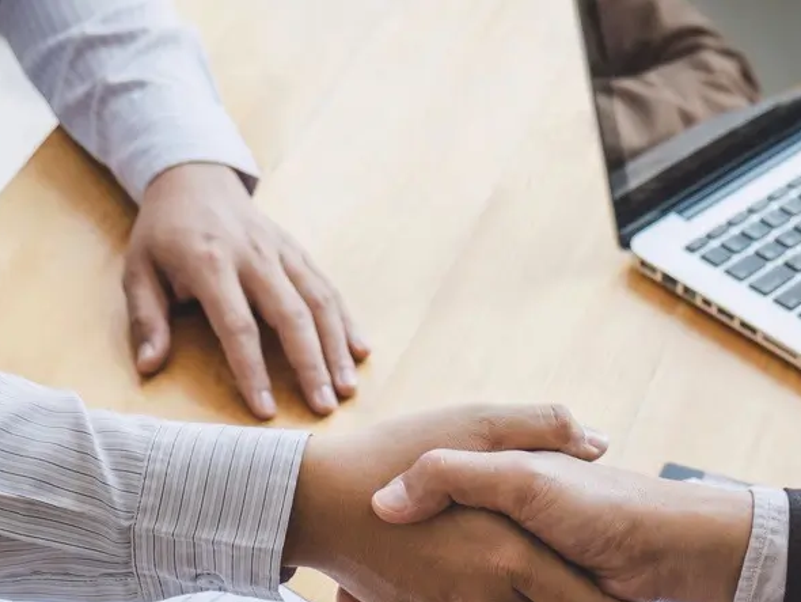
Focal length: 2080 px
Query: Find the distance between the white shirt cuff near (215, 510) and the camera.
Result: approximately 1.19 m
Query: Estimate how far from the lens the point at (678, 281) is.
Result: approximately 1.42 m
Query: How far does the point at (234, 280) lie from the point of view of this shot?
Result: approximately 1.39 m
